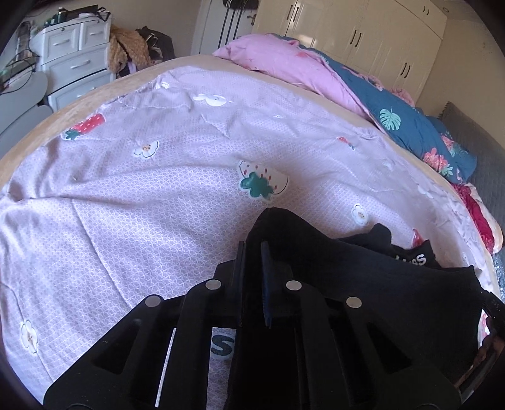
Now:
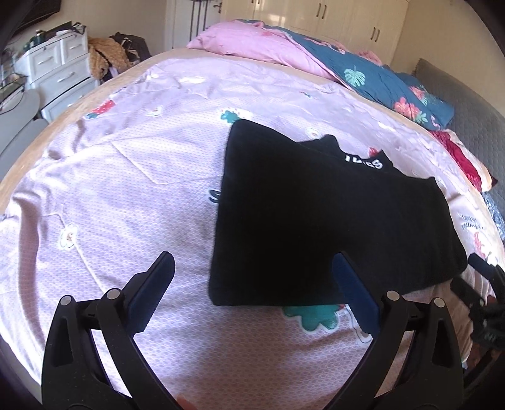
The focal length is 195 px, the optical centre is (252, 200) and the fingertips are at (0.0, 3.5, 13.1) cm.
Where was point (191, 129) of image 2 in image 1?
[192, 201]
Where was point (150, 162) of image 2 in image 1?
[122, 262]
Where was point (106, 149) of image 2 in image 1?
[65, 212]
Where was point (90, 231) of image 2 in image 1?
[51, 346]
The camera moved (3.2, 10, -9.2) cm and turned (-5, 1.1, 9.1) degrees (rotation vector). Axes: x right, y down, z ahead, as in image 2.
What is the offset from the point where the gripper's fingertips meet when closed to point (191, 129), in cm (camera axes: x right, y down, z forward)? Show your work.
In image 1: (192, 201)
Lens distortion: too large to triangulate
Depth ≈ 26.3 cm
Right of the camera ≈ -9.0 cm
Down from the camera ≈ -10.5 cm
Offset = (right, down, depth) − fingertips = (-9.0, -10.5, 26.3) − (0.0, 3.5, 13.1) = (-9.0, -14.0, 13.2) cm
Between the fingers? no
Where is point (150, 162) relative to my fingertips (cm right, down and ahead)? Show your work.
In image 1: (122, 262)
Lens distortion: too large to triangulate
Depth ≈ 21.5 cm
Right of the camera ≈ -12.7 cm
Down from the camera ≈ -4.7 cm
Offset = (right, down, depth) − fingertips = (-12.7, -4.7, 21.5) − (0.0, 3.5, 13.1) = (-12.7, -8.2, 8.4) cm
Between the fingers? no
